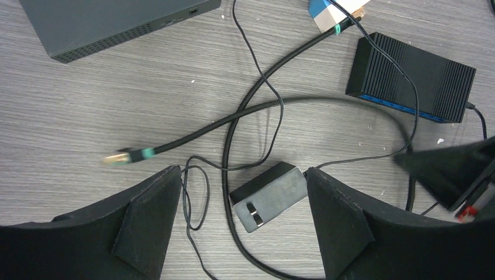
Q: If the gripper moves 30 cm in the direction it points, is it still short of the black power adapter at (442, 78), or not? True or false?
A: False
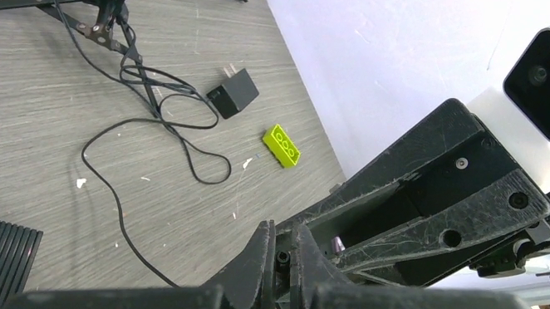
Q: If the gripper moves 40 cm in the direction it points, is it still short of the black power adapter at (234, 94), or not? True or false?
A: False
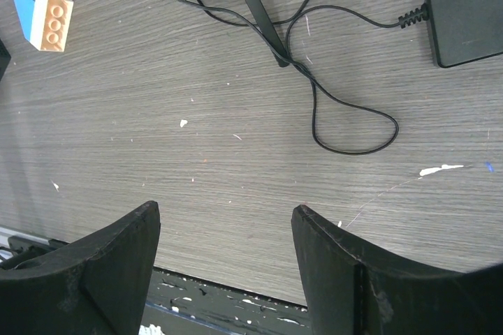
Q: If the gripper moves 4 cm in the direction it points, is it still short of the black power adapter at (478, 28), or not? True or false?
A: True
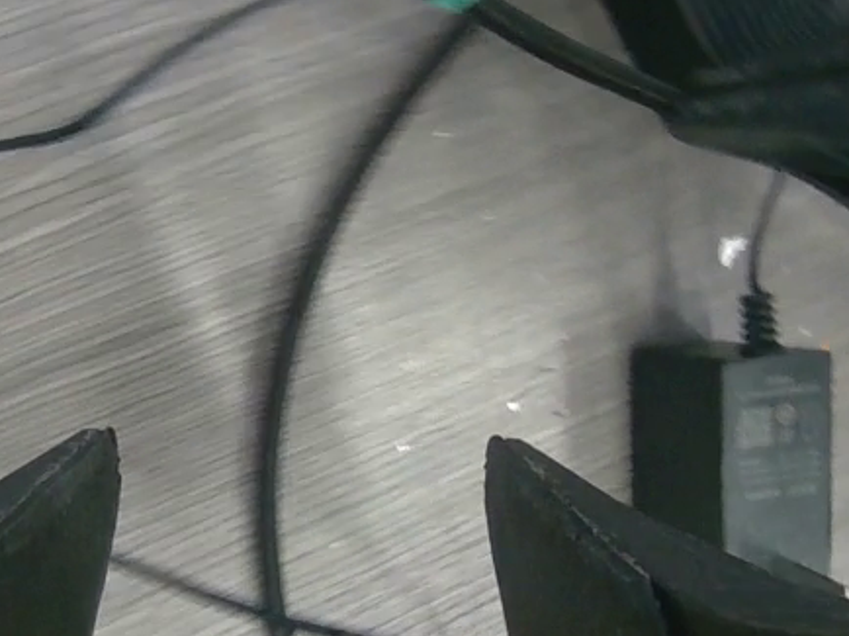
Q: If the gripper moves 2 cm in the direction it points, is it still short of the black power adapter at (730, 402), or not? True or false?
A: True
